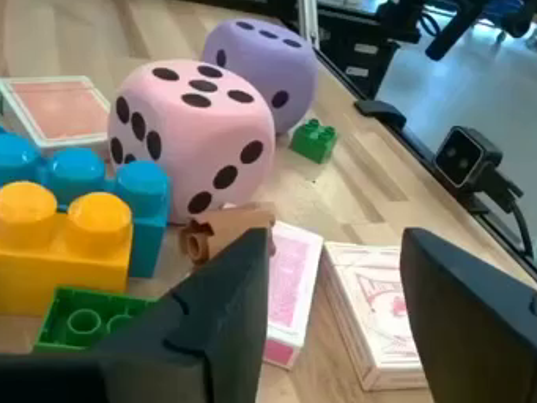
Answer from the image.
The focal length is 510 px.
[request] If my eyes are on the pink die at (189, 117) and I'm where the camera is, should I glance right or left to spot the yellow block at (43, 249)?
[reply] left
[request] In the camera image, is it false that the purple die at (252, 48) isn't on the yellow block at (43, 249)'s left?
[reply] no
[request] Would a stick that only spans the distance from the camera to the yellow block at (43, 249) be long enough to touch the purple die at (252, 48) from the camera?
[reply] no
